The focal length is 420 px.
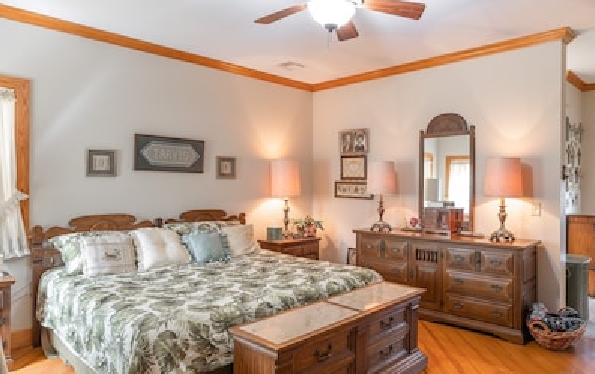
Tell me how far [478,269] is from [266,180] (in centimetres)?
271

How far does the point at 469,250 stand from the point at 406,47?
6.71ft

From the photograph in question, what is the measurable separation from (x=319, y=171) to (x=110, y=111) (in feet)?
8.56

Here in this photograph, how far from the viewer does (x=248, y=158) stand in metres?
5.10

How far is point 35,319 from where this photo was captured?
12.0ft

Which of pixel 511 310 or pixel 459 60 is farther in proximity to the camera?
pixel 459 60

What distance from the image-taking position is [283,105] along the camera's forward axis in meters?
5.46

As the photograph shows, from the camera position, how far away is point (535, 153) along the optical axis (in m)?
3.72

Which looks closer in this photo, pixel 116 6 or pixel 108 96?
pixel 116 6

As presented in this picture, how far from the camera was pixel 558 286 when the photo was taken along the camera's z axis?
3558 millimetres

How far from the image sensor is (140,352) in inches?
84.2

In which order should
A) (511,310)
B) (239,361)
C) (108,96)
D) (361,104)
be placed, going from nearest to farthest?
(239,361)
(511,310)
(108,96)
(361,104)

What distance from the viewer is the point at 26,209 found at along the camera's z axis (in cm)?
367

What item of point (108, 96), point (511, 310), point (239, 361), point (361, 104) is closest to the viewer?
point (239, 361)

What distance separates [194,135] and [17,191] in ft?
5.40

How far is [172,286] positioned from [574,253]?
15.2ft

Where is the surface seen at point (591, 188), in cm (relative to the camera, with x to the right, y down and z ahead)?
(401, 2, 539)

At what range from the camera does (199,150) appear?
466 cm

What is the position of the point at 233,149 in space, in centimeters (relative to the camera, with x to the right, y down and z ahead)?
(-70, -42, 497)

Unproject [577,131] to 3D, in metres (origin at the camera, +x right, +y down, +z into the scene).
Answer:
(3.70, -0.73, 5.26)

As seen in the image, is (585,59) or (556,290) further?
(585,59)

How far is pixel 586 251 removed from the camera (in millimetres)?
4725

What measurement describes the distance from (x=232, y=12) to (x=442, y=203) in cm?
271
